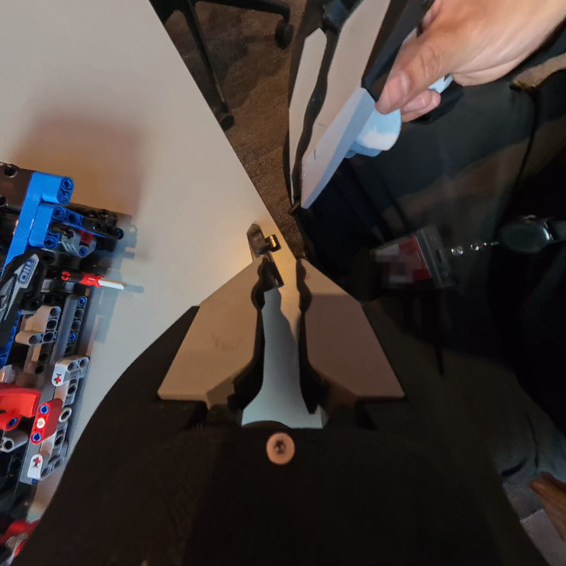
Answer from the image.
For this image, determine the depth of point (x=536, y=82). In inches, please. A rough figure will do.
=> around 23 inches
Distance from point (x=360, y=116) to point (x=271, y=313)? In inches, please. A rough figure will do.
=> around 5 inches
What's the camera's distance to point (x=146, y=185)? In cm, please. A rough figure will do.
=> around 17 centimetres
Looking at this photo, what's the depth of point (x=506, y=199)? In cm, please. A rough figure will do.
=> around 22 centimetres
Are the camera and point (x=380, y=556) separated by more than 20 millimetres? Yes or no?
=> yes
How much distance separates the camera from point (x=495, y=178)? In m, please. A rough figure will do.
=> around 0.22 metres
